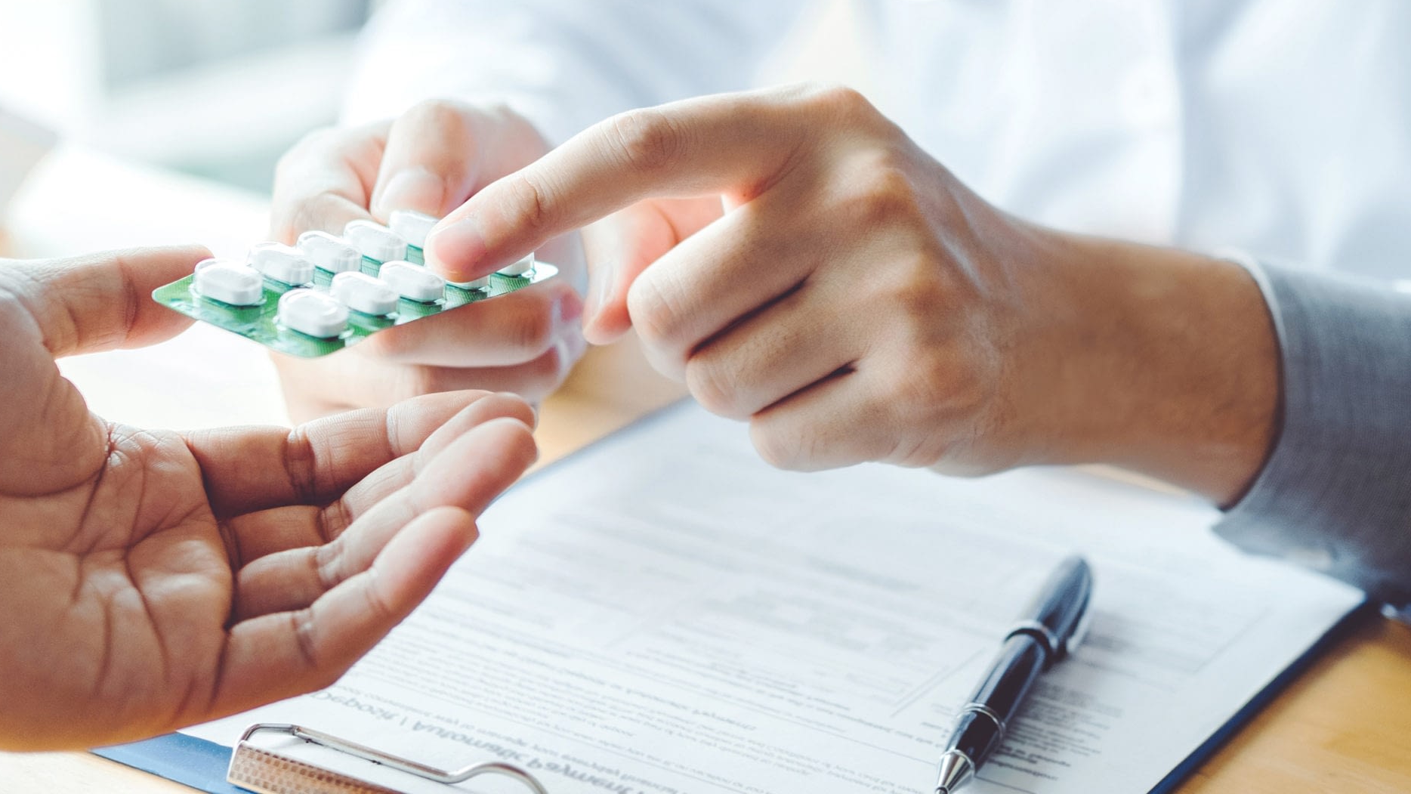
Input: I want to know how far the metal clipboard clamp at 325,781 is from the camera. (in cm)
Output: around 35.5 centimeters
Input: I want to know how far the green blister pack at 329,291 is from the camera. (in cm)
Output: around 39.0 centimeters
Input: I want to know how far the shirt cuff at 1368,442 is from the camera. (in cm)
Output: around 46.0 centimeters
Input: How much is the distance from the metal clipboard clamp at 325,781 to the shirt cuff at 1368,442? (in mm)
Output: around 264 millimeters
